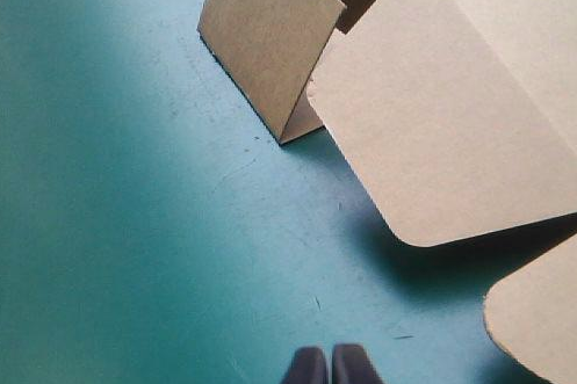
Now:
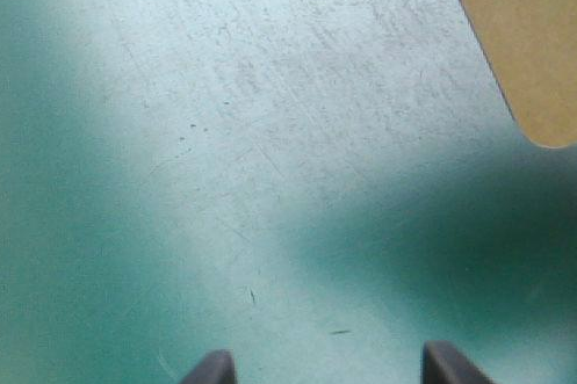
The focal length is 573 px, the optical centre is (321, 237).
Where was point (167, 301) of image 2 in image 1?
[237, 306]
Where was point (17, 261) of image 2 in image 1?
[99, 268]
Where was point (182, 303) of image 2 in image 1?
[251, 308]
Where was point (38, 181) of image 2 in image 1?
[115, 193]
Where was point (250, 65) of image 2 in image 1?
hidden
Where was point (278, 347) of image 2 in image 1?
hidden
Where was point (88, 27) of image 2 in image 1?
[157, 45]
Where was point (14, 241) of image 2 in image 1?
[95, 249]
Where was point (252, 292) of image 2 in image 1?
[317, 298]
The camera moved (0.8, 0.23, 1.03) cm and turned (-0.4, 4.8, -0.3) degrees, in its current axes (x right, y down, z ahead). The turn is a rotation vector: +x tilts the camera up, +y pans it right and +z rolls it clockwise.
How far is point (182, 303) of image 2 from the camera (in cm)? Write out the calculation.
In image 1: (251, 308)
Lens distortion: small
Corrected for the turn = (251, 308) rotated by (0.4, -4.8, 0.3) degrees = (201, 304)
Parallax in x = 201 - 182 = 19 px
Pixels from centre = 201 - 321 = -120 px
Depth = (focal length * move right - pixels from centre * move ahead) / parallax = (573 * 0.8 - (-120) * 1.03) / 19 = (458.4 - (-123.6)) / 19 = 582 / 19 = 30.6 cm
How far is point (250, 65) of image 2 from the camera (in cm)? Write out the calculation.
In image 1: hidden, so can't triangulate
Estimated depth ~ 42.9 cm
